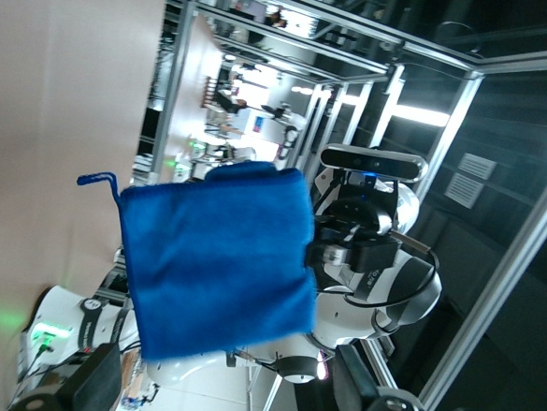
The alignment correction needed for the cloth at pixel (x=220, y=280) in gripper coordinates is 1.0 cm left and 2.3 cm up.
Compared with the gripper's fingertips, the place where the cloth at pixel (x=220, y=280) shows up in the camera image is higher.
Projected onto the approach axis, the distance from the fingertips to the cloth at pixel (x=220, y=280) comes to 7.3 cm.
